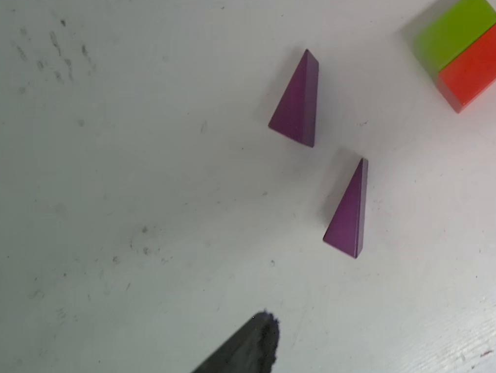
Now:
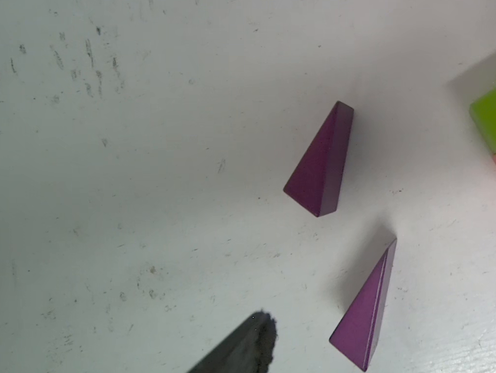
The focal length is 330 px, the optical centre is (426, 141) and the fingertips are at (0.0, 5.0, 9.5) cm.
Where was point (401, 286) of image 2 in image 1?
[376, 198]
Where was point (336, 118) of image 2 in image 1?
[307, 63]
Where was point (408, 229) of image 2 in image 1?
[375, 151]
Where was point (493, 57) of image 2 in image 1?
[426, 9]
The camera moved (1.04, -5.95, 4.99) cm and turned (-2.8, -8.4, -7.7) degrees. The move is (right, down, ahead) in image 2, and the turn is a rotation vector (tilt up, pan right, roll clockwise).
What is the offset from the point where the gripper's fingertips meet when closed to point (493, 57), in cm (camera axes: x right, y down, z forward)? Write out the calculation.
Match in image 1: (426, 9)
Lens distortion: small, but non-square pixels can throw off triangulation
Depth: about 21.1 cm
Right of the camera: about 4.3 cm
Down from the camera: about -5.0 cm
From the fingertips = (right, down, depth) - fingertips = (4.3, -5.0, 21.1) - (0.0, 5.0, 9.5) = (4.3, -10.0, 11.6) cm
Between the fingers? no
